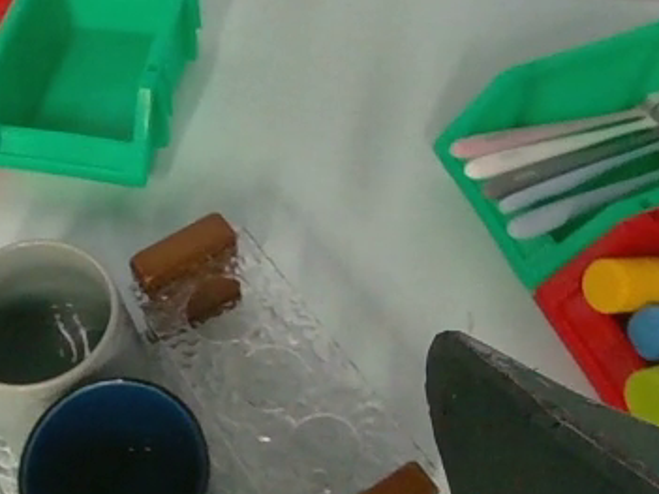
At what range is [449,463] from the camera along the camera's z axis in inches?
5.60

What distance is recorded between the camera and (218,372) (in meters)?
0.416

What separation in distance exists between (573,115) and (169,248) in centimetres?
29.1

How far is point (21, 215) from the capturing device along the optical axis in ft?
1.740

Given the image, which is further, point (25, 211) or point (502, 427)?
point (25, 211)

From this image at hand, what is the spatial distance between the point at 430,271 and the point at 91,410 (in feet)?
0.766

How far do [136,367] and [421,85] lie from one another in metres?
0.308

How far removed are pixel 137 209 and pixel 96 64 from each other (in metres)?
0.144

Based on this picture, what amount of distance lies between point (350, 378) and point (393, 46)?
1.006 feet

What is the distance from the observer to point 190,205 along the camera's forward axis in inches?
21.26

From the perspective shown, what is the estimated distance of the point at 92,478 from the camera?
408mm

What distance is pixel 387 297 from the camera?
19.98 inches

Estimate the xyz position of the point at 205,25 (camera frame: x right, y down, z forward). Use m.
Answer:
(-0.100, -0.177, 0.637)

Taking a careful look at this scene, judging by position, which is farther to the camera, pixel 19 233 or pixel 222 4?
pixel 222 4

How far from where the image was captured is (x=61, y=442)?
0.376m

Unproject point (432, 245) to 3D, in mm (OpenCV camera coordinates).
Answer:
(62, -1, 529)

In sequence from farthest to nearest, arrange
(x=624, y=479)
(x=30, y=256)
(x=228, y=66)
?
1. (x=228, y=66)
2. (x=30, y=256)
3. (x=624, y=479)

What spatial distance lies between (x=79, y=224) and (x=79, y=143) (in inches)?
2.18

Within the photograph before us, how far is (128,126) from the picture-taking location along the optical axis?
57.3cm

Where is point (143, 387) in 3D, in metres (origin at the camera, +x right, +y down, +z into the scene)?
(-0.088, 0.066, 0.371)

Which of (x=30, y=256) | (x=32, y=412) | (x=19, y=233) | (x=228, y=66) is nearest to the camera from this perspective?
(x=32, y=412)

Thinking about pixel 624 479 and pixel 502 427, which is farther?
pixel 502 427

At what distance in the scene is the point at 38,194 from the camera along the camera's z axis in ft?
1.777
